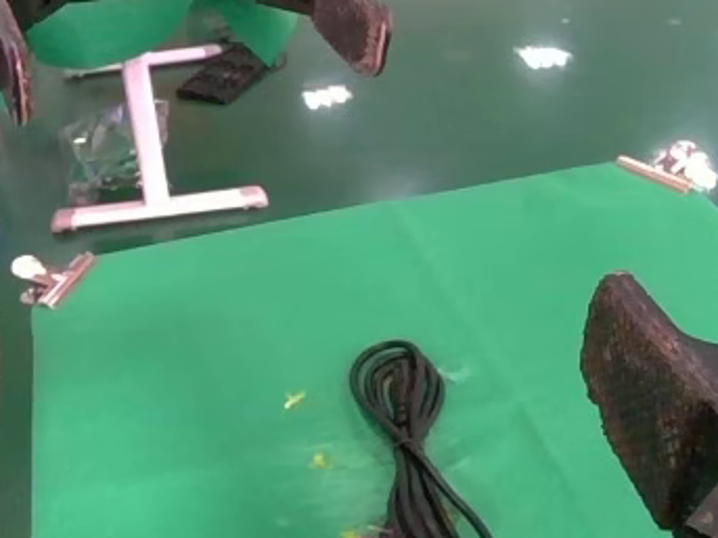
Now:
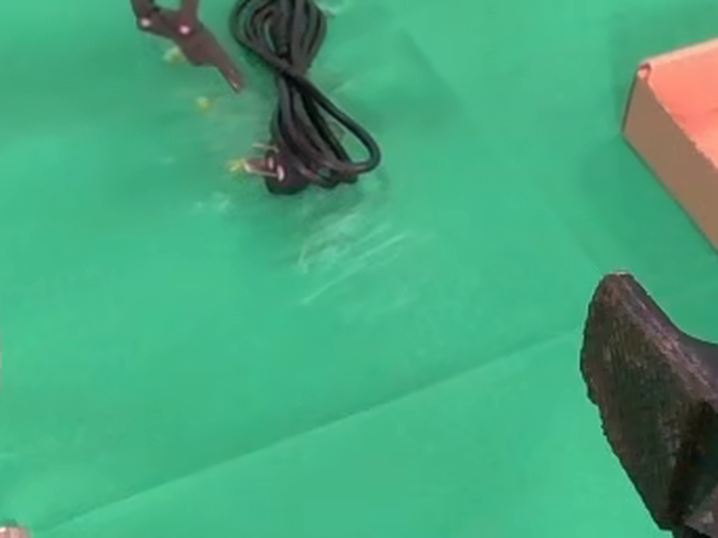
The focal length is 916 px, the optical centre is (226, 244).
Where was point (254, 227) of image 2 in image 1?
out of view
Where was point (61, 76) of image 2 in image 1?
[185, 413]
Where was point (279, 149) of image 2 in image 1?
[393, 532]
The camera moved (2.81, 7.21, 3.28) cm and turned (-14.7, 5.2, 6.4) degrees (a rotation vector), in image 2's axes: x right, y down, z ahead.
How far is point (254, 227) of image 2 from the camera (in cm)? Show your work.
Same point in image 1: out of view, so can't triangulate
Depth by eye ≈ 51.7 cm
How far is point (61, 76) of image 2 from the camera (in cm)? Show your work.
Same point in image 1: (185, 413)
Lens distortion: small
Without the rotation = (185, 413) rotated by (14.7, -5.2, -6.4) degrees = (108, 185)
Parallax in y = 185 − 76 = 109 px
Pixels from centre = 185 − 244 = -59 px
Depth = (focal length × move down − pixels from centre × move ahead) / parallax = (916 × 7.21 − (-59) × 3.28) / 109 = (6604.36 − (-193.52)) / 109 = 6797.88 / 109 = 62.4 cm
